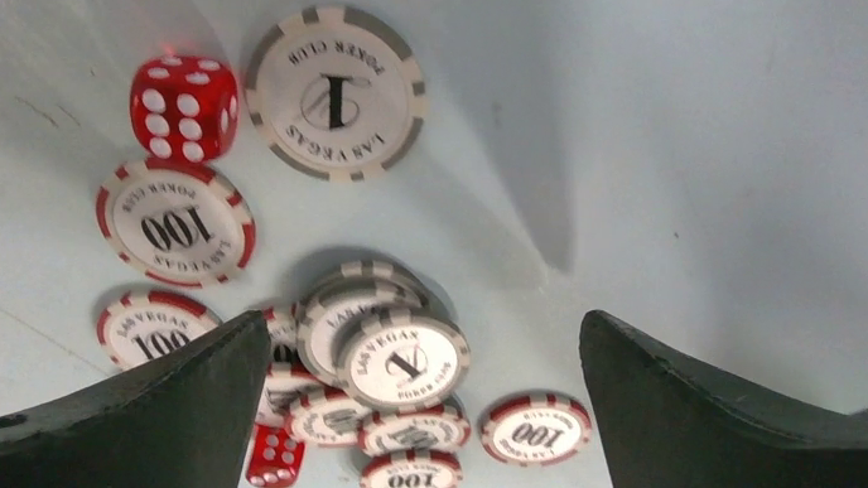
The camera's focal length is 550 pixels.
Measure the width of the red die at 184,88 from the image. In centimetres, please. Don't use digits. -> Two centimetres.
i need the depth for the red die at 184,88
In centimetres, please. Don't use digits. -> Eleven centimetres.
